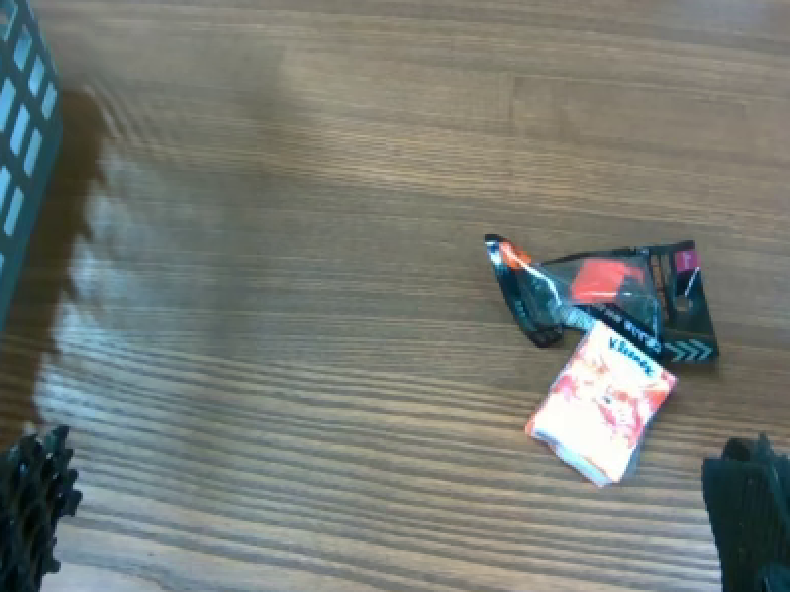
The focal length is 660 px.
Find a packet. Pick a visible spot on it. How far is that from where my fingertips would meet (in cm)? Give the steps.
Where the fingertips would meet: pixel (381, 477), depth ≈ 9.5 cm
Packet: pixel (631, 289), depth ≈ 38.3 cm
Forward = object depth - fingertip depth = 38.3 - 9.5 = 28.8 cm
Right of the fingertips ≈ 14.3 cm
Down from the fingertips ≈ -0.8 cm
Straight-line distance = √(forward² + right² + down²) = √(28.8² + 14.3² + (-0.8)²) = 32.2 cm
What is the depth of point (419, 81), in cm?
45.8
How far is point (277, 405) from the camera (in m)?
0.37
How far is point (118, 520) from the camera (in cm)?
33.7
